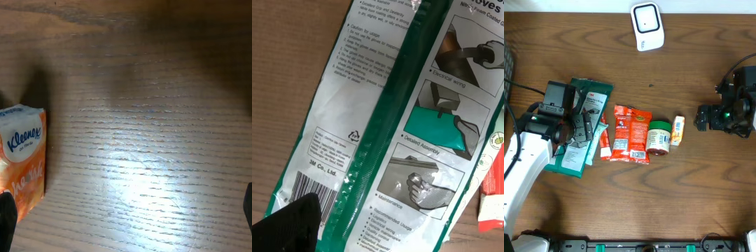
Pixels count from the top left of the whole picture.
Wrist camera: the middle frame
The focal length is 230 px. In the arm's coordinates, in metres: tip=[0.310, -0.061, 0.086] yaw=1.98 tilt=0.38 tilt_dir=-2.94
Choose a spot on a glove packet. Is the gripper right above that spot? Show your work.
Glove packet: at (466, 105)
Going straight down, the gripper lands at: (402, 169)
Error right in the image ≈ 0.042 m
Error up in the image ≈ 0.044 m
Image right, in the arm's axes = (cos(yaw), sin(yaw)) = (cos(1.98), sin(1.98)) = (-0.398, 0.917)
Image up, in the arm's axes = (-sin(yaw), cos(yaw)) = (-0.917, -0.398)
Move = error right × image right + error up × image up = 0.042 × (-0.398, 0.917) + 0.044 × (-0.917, -0.398) = (-0.057, 0.021) m
New position = tip + move = (0.310, -0.061) + (-0.057, 0.021) = (0.253, -0.040) m
Distance to move = √((-0.057)² + 0.021²) = 0.061 m
Lined up (within 0.02 m)? 0.061 ≥ 0.02, so no
